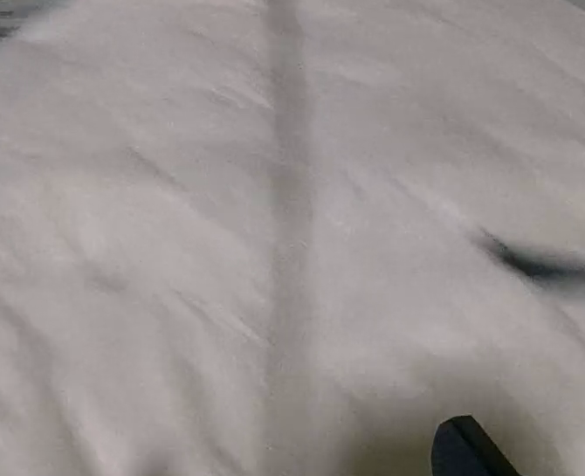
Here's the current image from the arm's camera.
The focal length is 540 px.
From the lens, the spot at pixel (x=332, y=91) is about 0.357 metres away.
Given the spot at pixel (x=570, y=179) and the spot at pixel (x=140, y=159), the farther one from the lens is the spot at pixel (x=140, y=159).
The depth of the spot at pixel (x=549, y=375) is 0.198 metres.
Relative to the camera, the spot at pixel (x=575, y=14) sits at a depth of 0.385 metres.
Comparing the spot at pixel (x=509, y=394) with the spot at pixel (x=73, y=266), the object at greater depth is the spot at pixel (x=73, y=266).
